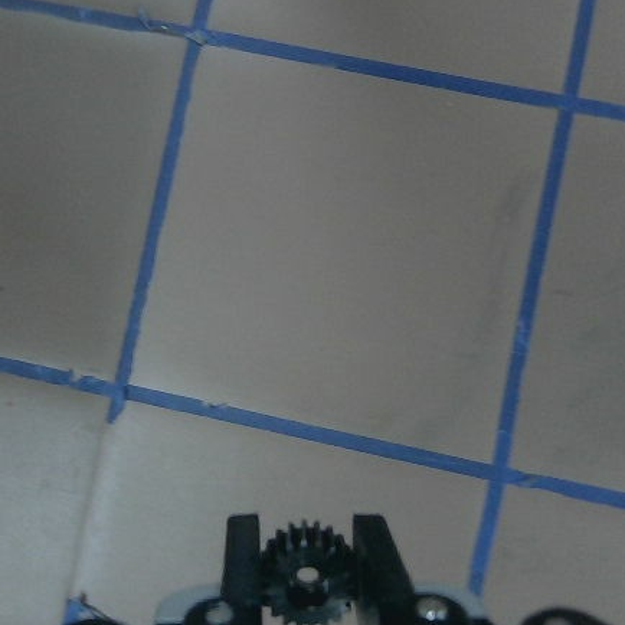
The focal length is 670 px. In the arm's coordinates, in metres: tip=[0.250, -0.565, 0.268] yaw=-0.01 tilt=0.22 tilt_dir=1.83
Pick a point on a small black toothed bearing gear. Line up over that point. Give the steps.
Small black toothed bearing gear: pixel (306, 562)
Going straight down, the gripper lands at: (305, 558)
Gap right in the picture ≈ 0.000 m
Gap up in the picture ≈ 0.002 m
Picture right, in the arm's axes = (cos(yaw), sin(yaw)) = (cos(-0.01), sin(-0.01)) = (1.000, -0.010)
Picture up, in the arm's axes = (-sin(yaw), cos(yaw)) = (0.010, 1.000)
Move = gap right × picture right + gap up × picture up = 0.000 × (1.000, -0.010) + 0.002 × (0.010, 1.000) = (0.000, 0.002) m
Target = tip + move = (0.250, -0.565) + (0.000, 0.002) = (0.250, -0.563) m
Length of the move = √(0.000² + 0.002²) = 0.002 m
Already lined up (within 0.02 m)? 0.002 < 0.02, so yes
